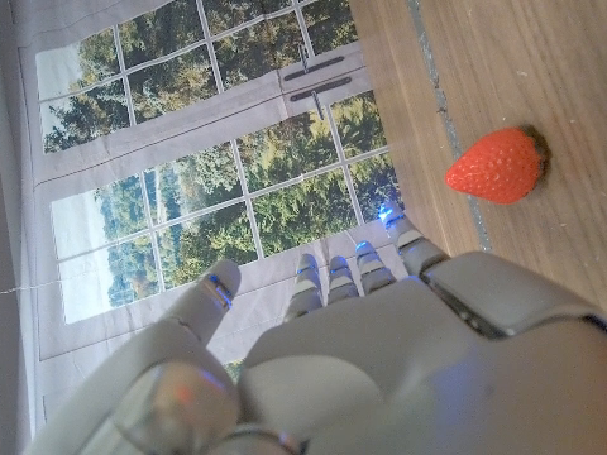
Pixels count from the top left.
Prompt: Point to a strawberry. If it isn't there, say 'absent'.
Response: x=496, y=164

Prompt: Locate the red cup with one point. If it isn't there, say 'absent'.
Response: absent

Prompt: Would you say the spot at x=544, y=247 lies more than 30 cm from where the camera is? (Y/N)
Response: N

